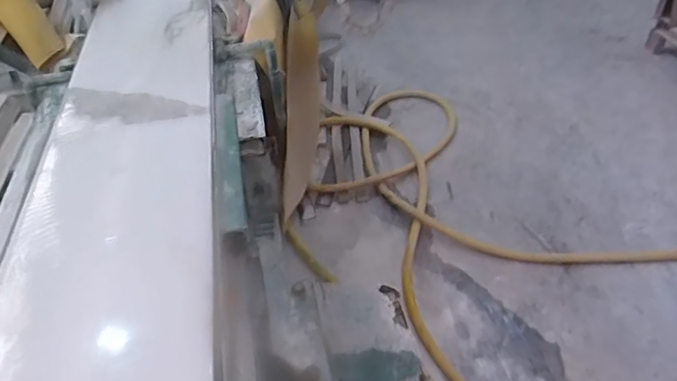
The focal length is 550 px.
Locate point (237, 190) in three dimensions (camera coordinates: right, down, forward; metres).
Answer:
(-0.161, -0.001, 0.866)

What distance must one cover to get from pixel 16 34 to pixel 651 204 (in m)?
1.88

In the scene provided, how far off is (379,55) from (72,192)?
1886 mm

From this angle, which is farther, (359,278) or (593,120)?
(593,120)

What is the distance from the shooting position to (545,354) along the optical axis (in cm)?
150.9

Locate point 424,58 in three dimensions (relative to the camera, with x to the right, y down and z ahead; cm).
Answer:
(41.7, -65.0, 271.1)

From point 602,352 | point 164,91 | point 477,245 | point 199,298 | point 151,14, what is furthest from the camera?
point 477,245

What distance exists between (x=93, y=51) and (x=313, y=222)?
86.5cm

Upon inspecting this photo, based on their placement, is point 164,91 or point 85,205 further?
point 164,91

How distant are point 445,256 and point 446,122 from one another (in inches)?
24.51

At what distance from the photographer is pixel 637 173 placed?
188.5 cm

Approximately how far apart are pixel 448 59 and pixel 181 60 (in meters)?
1.77

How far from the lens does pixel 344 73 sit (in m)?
2.46

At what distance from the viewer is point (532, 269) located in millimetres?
1689

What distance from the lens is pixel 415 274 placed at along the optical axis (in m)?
1.68

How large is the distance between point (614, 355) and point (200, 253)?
3.910ft

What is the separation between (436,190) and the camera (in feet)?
6.28

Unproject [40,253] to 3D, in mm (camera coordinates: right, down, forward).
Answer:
(-436, 92, 784)

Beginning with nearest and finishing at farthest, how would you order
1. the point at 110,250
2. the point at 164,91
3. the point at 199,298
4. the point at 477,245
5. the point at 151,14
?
the point at 199,298 < the point at 110,250 < the point at 164,91 < the point at 151,14 < the point at 477,245

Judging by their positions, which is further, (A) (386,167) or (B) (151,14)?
(A) (386,167)

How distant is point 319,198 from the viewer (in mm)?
1886

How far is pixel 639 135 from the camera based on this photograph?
2025mm

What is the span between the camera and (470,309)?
5.249 feet
